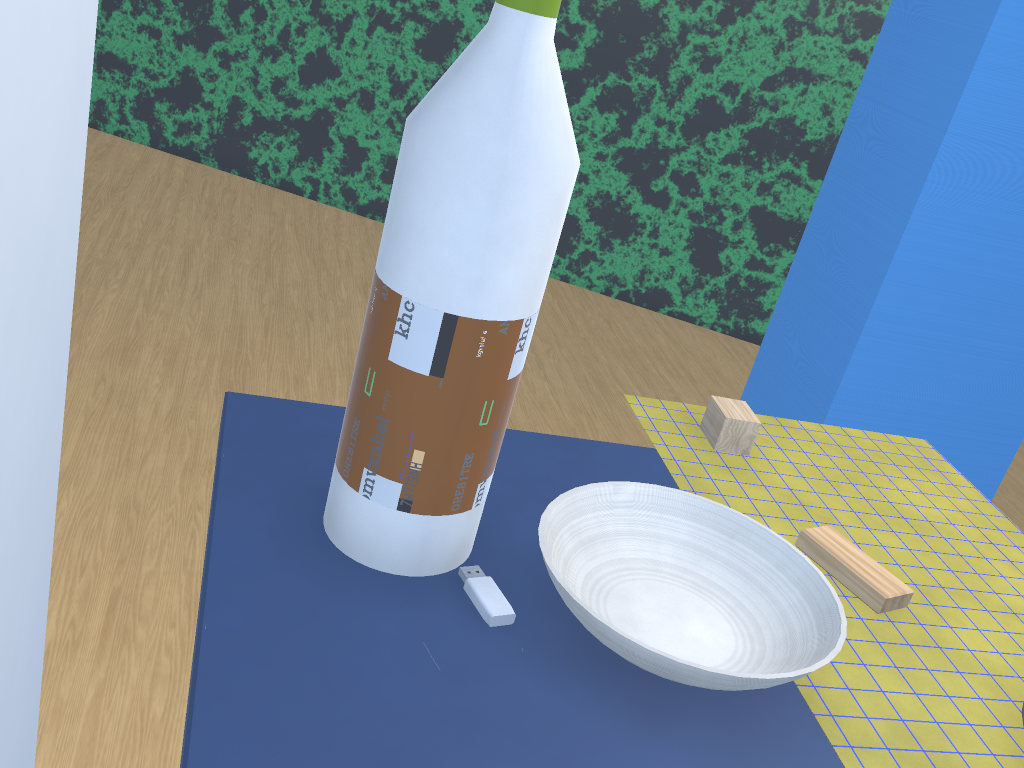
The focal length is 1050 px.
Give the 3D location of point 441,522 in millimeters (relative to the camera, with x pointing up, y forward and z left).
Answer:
(-74, 561, 38)

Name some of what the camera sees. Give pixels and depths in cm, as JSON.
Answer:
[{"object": "block", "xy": [854, 569], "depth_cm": 67.1}, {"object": "plug", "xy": [486, 597], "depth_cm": 55.8}]

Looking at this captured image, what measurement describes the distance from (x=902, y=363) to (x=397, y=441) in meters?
1.699

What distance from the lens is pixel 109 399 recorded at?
214.3 centimetres

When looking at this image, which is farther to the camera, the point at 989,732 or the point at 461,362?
the point at 989,732

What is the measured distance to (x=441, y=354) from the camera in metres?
0.515

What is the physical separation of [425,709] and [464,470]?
0.126 metres

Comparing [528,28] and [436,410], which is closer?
[528,28]

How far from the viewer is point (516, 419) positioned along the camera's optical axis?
2532mm

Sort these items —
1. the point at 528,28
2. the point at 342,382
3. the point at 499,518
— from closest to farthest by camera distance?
the point at 528,28, the point at 499,518, the point at 342,382

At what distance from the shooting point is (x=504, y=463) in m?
0.713

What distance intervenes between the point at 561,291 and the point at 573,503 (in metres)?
2.900

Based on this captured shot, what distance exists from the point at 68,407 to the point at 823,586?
71.76 inches

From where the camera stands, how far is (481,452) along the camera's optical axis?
1.814ft

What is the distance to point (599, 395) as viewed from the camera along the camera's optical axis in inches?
109.76

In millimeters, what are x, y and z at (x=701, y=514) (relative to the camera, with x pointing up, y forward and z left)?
(-81, 646, -117)

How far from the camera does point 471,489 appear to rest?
1.845 ft

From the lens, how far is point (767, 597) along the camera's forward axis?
24.07 inches
